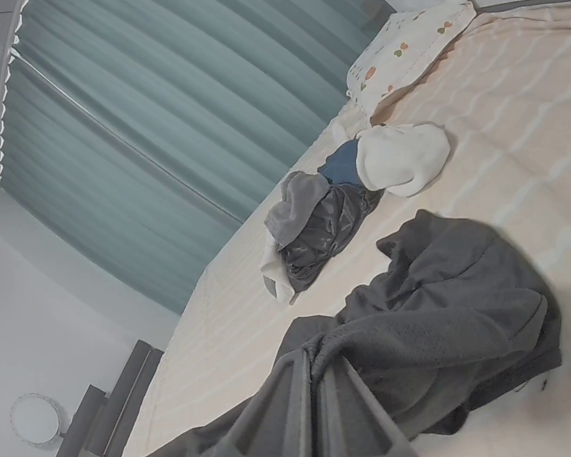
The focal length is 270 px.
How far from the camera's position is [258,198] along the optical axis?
200.9 centimetres

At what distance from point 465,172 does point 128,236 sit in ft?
8.781

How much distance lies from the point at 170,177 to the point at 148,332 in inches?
67.86

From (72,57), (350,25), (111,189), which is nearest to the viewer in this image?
(350,25)

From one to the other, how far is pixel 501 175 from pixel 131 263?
9.728 ft

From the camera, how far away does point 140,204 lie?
2.160m

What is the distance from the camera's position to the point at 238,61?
1.470 metres

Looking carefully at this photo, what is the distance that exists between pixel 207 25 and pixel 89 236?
7.375ft

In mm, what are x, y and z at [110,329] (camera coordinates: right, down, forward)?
(-1813, 1055, 2500)

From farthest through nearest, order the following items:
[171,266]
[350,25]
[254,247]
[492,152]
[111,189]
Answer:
[171,266]
[111,189]
[350,25]
[254,247]
[492,152]

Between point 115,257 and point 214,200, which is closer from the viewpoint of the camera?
point 214,200

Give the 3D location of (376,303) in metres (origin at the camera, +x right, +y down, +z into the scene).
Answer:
(0.102, 0.086, 0.296)

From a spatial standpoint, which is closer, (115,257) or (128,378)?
(128,378)

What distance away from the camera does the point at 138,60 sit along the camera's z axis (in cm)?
149.5

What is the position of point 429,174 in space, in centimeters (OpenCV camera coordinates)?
(21.5, -7.9, 37.2)

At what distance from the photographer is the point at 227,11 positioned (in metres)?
1.303

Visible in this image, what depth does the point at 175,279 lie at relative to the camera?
8.638ft

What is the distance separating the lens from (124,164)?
1.952 metres

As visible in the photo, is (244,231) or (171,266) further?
(171,266)

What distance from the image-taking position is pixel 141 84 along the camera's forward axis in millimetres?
1588

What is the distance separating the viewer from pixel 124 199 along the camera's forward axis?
7.047 ft

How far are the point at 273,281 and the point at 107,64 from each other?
6.411 feet

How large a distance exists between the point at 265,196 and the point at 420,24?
1540mm
